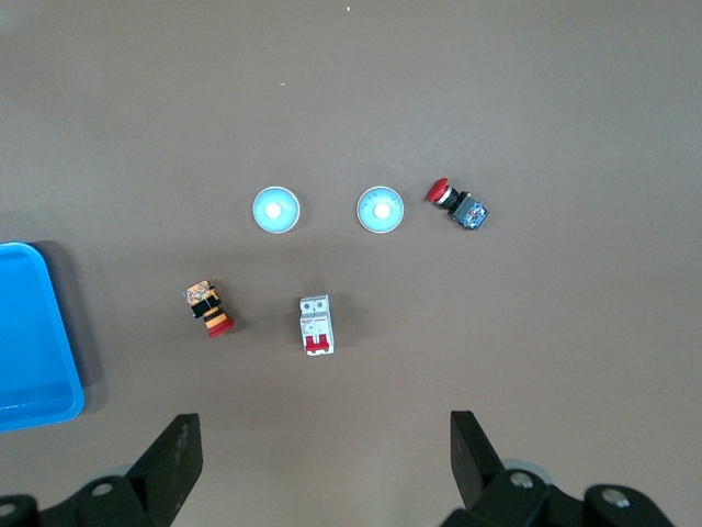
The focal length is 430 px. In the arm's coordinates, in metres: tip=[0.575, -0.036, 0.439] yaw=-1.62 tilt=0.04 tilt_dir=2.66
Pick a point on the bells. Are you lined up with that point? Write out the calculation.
Bells: pixel (273, 210)
Spot straight below the gripper: (347, 261)
Offset right in the image ≈ -0.096 m
Offset up in the image ≈ 0.073 m
Image right, in the arm's axes = (cos(yaw), sin(yaw)) = (cos(-1.62), sin(-1.62)) = (-0.049, -0.999)
Image up, in the arm's axes = (-sin(yaw), cos(yaw)) = (0.999, -0.049)
Move = offset right × image right + offset up × image up = -0.096 × (-0.049, -0.999) + 0.073 × (0.999, -0.049) = (0.078, 0.092) m
Goal = tip + move = (0.575, -0.036) + (0.078, 0.092) = (0.653, 0.056) m
Length of the move = √(0.078² + 0.092²) = 0.121 m
Lined up (within 0.02 m)? 0.121 ≥ 0.02, so no
